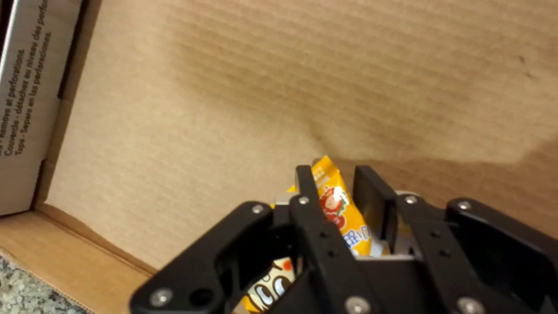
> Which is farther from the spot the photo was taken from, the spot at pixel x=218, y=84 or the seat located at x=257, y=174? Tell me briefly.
I can't see the seat here.
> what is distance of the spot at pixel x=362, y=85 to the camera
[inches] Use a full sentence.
The spot at pixel x=362, y=85 appears at a camera distance of 6.7 in.
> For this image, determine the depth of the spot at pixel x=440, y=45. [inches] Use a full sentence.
As far as I can tell, the spot at pixel x=440, y=45 is 6.3 in from the camera.
